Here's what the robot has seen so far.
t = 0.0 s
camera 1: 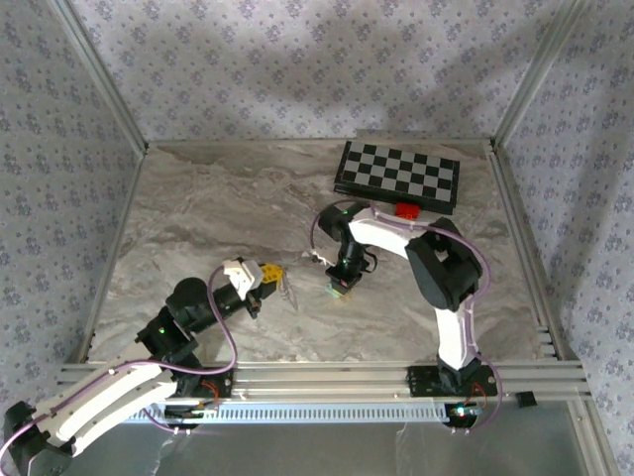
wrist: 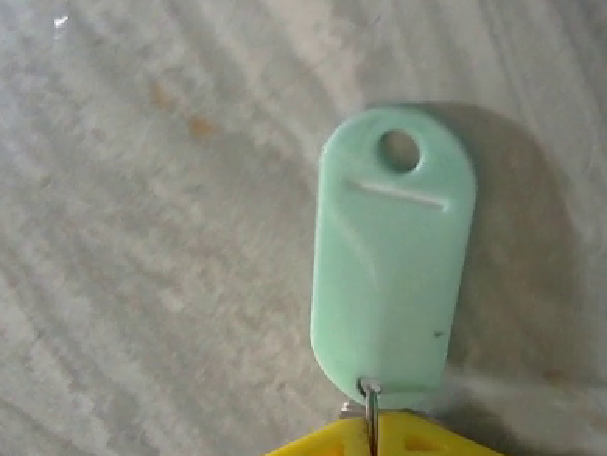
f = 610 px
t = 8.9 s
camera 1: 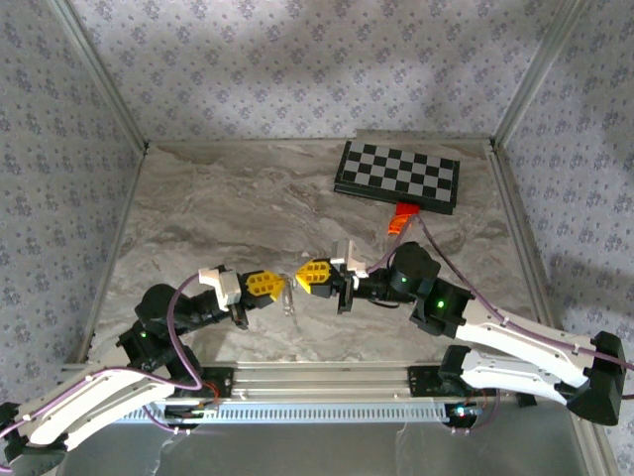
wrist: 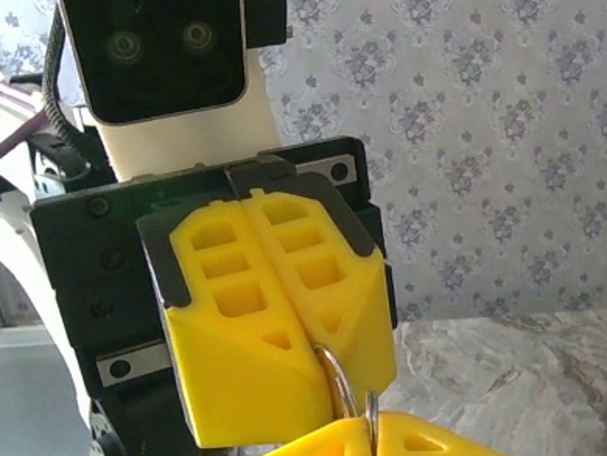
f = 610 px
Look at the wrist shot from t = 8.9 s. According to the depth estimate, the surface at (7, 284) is 73.3 centimeters from the camera.
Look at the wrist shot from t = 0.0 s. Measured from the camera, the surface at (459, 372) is 9.7 centimeters away.
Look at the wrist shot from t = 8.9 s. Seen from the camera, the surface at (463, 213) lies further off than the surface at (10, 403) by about 10.1 centimeters.
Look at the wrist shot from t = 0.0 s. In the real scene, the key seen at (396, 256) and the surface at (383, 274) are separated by 0.4 centimeters, point to point.
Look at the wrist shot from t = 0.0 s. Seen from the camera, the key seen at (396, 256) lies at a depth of 8.6 centimeters.
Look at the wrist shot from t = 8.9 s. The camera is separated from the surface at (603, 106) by 66.4 centimeters.
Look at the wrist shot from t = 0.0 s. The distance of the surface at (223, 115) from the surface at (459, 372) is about 5.5 centimeters.
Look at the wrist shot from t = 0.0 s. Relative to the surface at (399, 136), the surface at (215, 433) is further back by 5.5 centimeters.
